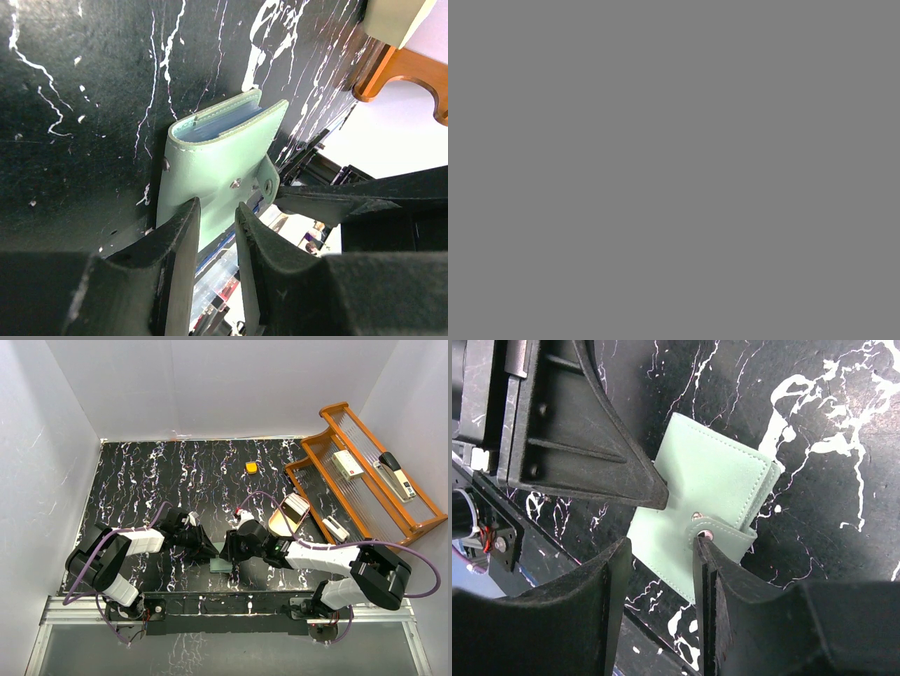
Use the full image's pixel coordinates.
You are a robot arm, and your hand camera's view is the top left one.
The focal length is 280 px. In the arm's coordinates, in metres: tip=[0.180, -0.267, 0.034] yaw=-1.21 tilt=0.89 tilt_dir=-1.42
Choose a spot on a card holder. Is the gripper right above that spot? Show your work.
Card holder: at (210, 154)
Spot straight below the gripper: (207, 199)
Offset right in the image ≈ 0.003 m
Offset up in the image ≈ 0.041 m
Image right, in the arm's axes = (cos(yaw), sin(yaw)) = (cos(-1.21), sin(-1.21)) = (0.353, -0.936)
Image up, in the arm's axes = (-sin(yaw), cos(yaw)) = (0.936, 0.353)
Move = offset right * image right + offset up * image up = 0.003 * (0.353, -0.936) + 0.041 * (0.936, 0.353) = (0.039, 0.012) m
New position = tip + move = (0.180, -0.267) + (0.039, 0.012) = (0.219, -0.255) m
Length of the move = sqrt(0.039^2 + 0.012^2) = 0.041 m
Lined up (within 0.02 m)? 0.041 >= 0.02, so no
